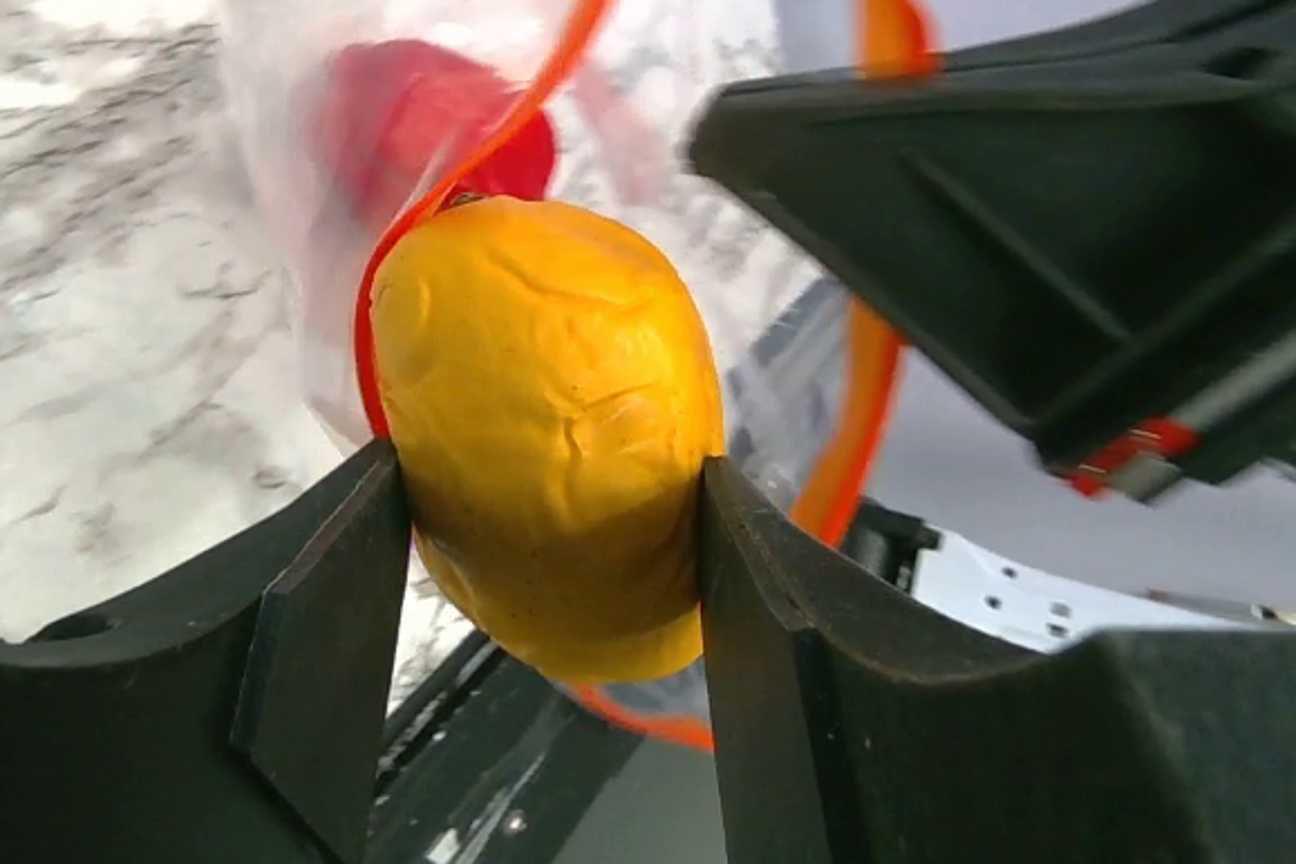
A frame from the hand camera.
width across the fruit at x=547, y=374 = 0.049 m
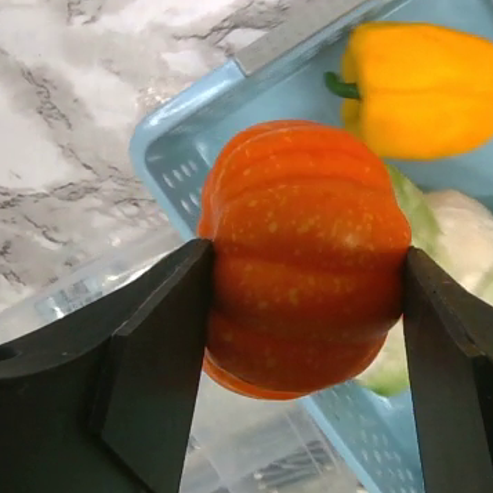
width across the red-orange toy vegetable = 0.048 m
